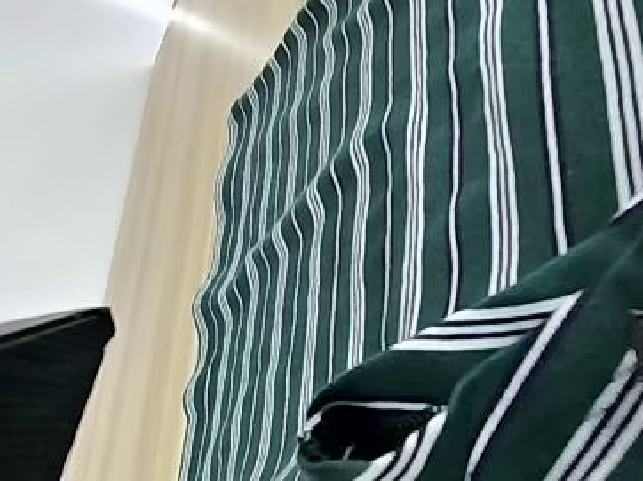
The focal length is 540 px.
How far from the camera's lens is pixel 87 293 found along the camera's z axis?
2.453 feet

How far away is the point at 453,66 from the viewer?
0.182 meters

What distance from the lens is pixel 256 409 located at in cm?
24.5

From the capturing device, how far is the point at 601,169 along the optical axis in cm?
12.2

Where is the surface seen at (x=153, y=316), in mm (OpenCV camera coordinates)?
(-143, 66, 468)

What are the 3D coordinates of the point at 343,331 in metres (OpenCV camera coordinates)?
(0.008, 0.034, 0.198)

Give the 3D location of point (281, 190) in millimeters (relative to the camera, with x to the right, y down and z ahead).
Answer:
(-21, -26, 286)

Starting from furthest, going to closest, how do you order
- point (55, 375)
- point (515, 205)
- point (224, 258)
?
point (224, 258) > point (515, 205) > point (55, 375)

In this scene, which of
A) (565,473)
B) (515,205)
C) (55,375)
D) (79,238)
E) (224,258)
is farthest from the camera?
(79,238)

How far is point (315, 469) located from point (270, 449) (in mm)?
108

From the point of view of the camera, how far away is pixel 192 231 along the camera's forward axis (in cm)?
42.9

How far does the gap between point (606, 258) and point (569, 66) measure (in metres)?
0.059

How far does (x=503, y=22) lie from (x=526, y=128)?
41 millimetres

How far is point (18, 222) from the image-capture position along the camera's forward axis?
0.725 metres

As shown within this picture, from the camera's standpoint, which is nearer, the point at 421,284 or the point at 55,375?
the point at 55,375

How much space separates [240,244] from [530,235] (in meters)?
0.211

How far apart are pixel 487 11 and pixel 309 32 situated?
150mm

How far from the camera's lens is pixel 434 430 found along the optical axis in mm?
109

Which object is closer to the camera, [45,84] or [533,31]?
[533,31]

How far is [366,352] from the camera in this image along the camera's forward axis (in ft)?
0.593

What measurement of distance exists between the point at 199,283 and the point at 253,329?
11.8 centimetres

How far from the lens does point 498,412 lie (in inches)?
4.27

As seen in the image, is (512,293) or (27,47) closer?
(512,293)
